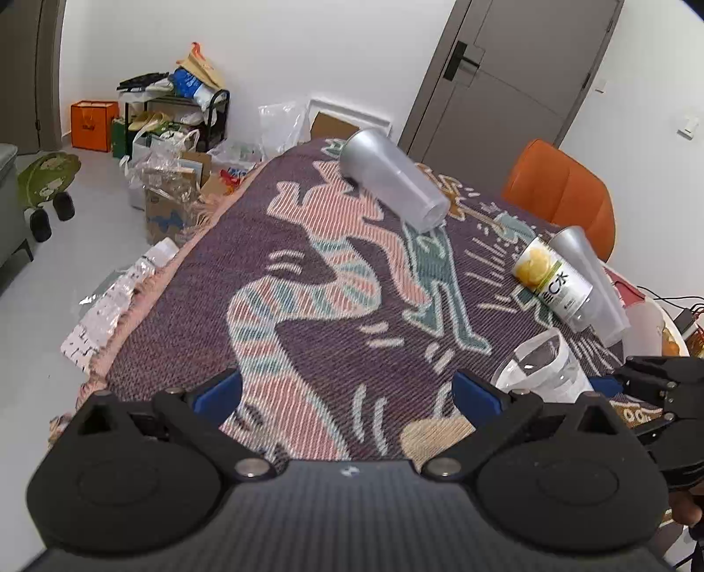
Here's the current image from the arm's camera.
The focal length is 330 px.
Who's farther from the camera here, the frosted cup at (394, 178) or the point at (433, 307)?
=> The frosted cup at (394, 178) sits farther back.
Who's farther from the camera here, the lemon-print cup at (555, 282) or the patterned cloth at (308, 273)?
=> The lemon-print cup sits farther back.
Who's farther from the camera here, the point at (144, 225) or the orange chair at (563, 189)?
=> The point at (144, 225) sits farther back.
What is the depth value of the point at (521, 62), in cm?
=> Around 121.4 cm.
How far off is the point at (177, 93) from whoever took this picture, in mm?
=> It's roughly 1325 mm from the lens.
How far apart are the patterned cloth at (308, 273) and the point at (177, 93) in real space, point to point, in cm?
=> I get 171.5 cm.
